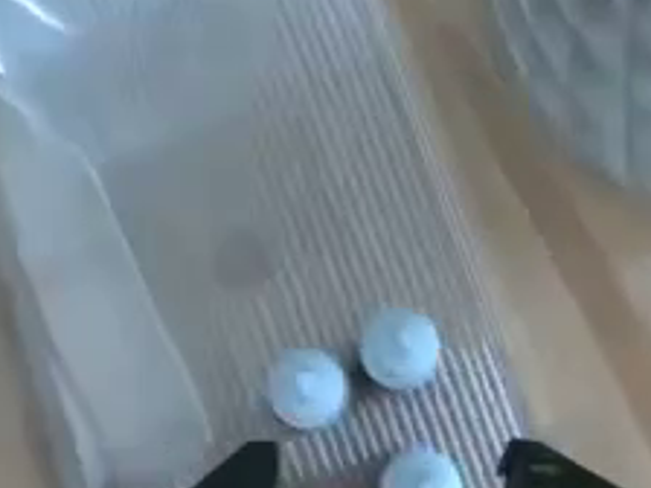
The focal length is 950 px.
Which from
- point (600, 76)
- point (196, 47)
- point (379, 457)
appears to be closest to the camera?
point (600, 76)

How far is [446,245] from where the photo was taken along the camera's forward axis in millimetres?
255

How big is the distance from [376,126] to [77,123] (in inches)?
3.19

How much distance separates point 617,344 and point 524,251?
0.115 feet

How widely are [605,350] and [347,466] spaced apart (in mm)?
76

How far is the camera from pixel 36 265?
246 millimetres

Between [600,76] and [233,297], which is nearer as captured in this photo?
[600,76]

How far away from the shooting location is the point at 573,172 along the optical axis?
0.263 meters

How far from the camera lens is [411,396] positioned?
245 mm

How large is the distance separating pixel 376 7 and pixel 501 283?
0.278 feet

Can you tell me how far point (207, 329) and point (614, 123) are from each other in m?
0.113

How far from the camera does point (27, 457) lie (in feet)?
0.771

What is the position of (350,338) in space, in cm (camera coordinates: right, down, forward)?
(0.6, 2.5, 24.8)

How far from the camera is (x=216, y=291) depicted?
0.248m

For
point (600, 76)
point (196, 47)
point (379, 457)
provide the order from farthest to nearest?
point (196, 47), point (379, 457), point (600, 76)

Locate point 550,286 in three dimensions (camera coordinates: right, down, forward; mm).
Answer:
(60, 12, 255)

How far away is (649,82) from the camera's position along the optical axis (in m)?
0.203

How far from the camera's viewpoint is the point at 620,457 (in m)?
0.246

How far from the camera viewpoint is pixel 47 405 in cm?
23.8

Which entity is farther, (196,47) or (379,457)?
(196,47)

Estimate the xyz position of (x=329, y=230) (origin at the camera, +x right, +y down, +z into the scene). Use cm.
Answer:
(0.1, -0.3, 25.4)

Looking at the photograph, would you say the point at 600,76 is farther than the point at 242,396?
No

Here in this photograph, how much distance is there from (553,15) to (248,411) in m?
0.121
